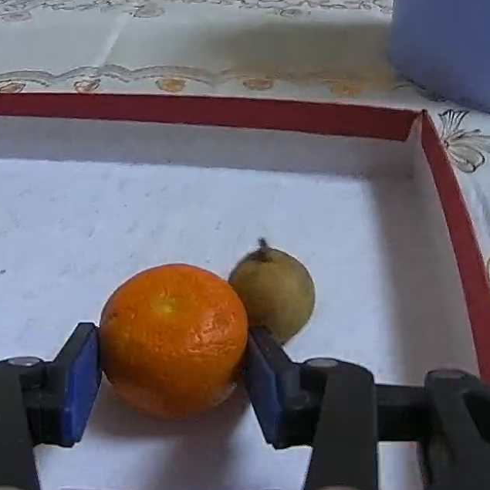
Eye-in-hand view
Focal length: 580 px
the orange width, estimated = 3.4 centimetres
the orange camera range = 12.9 centimetres
